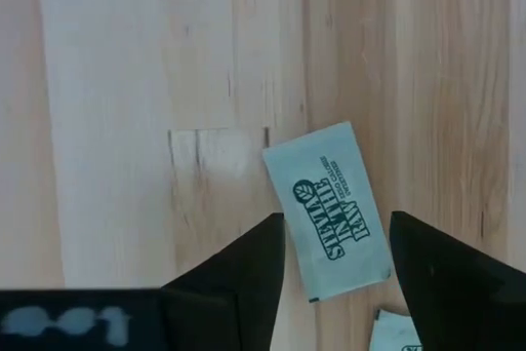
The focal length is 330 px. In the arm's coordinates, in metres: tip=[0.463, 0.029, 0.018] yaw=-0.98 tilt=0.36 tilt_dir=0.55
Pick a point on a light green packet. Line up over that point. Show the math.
Light green packet: pixel (316, 169)
Where the gripper would land: (337, 220)
Gap right in the image ≈ -0.008 m
Gap up in the image ≈ 0.019 m
Image right, in the arm's axes = (cos(yaw), sin(yaw)) = (cos(-0.98), sin(-0.98)) = (0.557, -0.830)
Image up, in the arm's axes = (-sin(yaw), cos(yaw)) = (0.830, 0.557)
Move = gap right × image right + gap up × image up = -0.008 × (0.557, -0.830) + 0.019 × (0.830, 0.557) = (0.011, 0.017) m
Target = tip + move = (0.463, 0.029) + (0.011, 0.017) = (0.474, 0.046) m
Length of the move = √(0.011² + 0.017²) = 0.02025 m
Lined up before moving (within 0.02 m)? 0.02025 ≥ 0.02, so no
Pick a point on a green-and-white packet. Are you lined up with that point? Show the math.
Green-and-white packet: pixel (394, 330)
Where the gripper would land: (337, 220)
Gap right in the image ≈ 0.023 m
Gap up in the image ≈ -0.045 m
Image right, in the arm's axes = (cos(yaw), sin(yaw)) = (cos(-0.98), sin(-0.98)) = (0.557, -0.830)
Image up, in the arm's axes = (-sin(yaw), cos(yaw)) = (0.830, 0.557)
Move = gap right × image right + gap up × image up = 0.023 × (0.557, -0.830) + (-0.045) × (0.830, 0.557) = (-0.025, -0.044) m
Target = tip + move = (0.463, 0.029) + (-0.025, -0.044) = (0.438, -0.015) m
Length of the move = √((-0.025)² + (-0.044)²) = 0.051 m
Lined up (within 0.02 m)? 0.051 ≥ 0.02, so no
